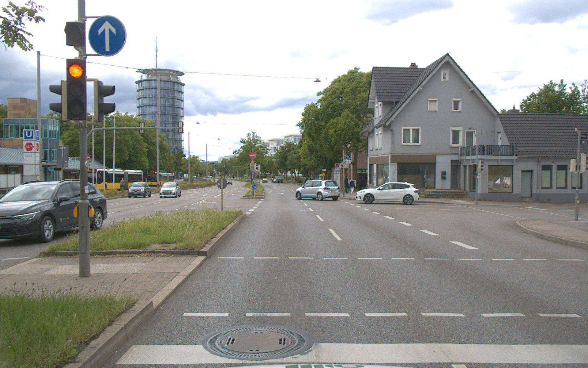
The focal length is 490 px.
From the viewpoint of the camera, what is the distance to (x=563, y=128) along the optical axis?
42.2 meters

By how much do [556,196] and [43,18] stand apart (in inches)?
1709

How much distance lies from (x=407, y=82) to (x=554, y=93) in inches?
604

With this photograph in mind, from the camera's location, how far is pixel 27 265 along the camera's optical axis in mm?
8635

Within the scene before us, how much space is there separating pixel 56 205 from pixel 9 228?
1.21 m

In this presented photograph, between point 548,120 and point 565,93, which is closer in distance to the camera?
point 548,120

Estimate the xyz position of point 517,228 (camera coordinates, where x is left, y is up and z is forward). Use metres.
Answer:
(-7.63, -1.56, 17.26)

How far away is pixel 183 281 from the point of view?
724 cm

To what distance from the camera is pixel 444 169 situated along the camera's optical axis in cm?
4404

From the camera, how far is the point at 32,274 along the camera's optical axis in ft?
26.0

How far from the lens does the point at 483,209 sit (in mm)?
30622

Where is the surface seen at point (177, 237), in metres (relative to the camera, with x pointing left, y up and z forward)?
(2.65, -1.18, 10.82)

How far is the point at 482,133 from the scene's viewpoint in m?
44.2

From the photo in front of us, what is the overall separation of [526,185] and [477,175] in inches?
239

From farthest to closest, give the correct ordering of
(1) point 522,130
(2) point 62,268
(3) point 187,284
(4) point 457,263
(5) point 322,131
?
(5) point 322,131 > (1) point 522,130 > (4) point 457,263 > (2) point 62,268 > (3) point 187,284

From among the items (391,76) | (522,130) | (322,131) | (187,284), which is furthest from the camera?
(322,131)

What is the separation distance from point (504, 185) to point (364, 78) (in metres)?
25.8

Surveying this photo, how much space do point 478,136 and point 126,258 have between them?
1582 inches

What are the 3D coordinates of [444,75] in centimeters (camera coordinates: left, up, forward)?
(-1365, 942, 4641)

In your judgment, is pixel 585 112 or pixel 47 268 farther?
pixel 585 112

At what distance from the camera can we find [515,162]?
4001 centimetres

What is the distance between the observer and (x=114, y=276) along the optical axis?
25.3 ft
